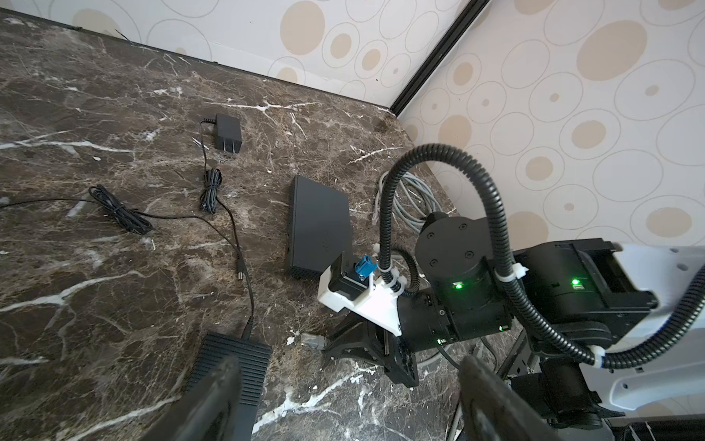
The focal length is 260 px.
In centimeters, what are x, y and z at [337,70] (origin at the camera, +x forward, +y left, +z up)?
(69.5, 4.1, 37.5)

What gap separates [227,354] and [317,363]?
11.4cm

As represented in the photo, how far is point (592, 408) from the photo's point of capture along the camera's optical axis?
0.363 meters

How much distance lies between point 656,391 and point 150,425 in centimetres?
55.8

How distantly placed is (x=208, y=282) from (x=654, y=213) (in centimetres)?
83.3

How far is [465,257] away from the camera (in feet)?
0.668

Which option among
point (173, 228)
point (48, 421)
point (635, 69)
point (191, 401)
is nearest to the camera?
point (191, 401)

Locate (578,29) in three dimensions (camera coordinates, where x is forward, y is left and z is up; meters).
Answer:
(0.585, -0.505, 0.400)

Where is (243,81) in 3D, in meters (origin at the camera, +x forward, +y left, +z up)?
(0.516, 0.219, 0.259)

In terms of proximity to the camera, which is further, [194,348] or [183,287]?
[183,287]

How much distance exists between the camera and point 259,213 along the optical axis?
381 mm

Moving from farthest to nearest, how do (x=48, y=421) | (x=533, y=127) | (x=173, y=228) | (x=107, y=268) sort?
(x=533, y=127), (x=173, y=228), (x=107, y=268), (x=48, y=421)

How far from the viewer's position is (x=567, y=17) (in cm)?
59.5

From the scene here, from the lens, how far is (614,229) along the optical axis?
23.11 inches

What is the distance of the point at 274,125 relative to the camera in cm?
49.9

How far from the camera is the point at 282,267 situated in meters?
0.357

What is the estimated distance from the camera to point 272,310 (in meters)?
0.319

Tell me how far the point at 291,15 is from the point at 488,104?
21.75 inches

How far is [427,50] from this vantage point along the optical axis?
2.581 ft

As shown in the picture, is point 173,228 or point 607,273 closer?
point 607,273

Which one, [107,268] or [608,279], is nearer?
[608,279]

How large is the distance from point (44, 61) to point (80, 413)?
0.387 meters

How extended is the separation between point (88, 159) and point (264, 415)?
328mm
